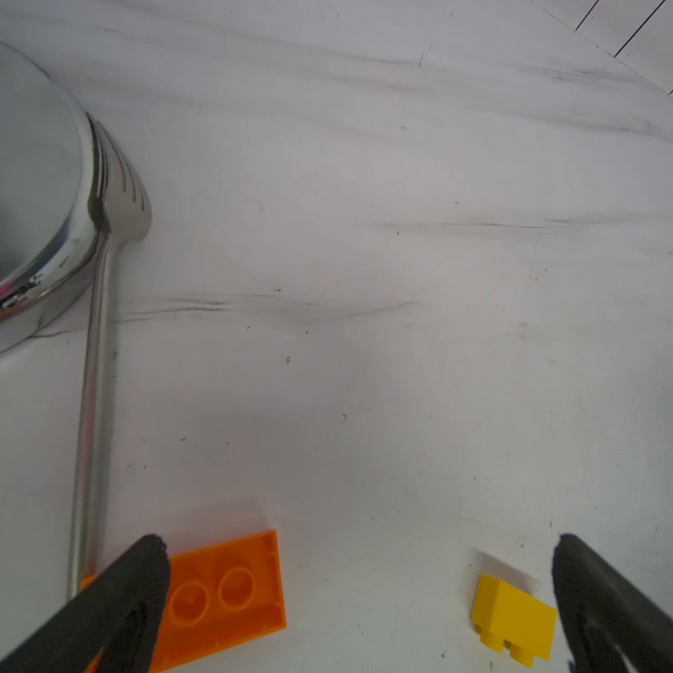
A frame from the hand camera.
**Question:** Suppose the image is cut down the middle and the two halves trade places. Would the orange brick at (225, 595) then sit in the left-hand half?
A: yes
B: no
**Answer:** B: no

**Question:** Suppose the orange brick at (225, 595) gets nudged to the right in the picture; would it end up more centred?
A: yes
B: no
**Answer:** A: yes

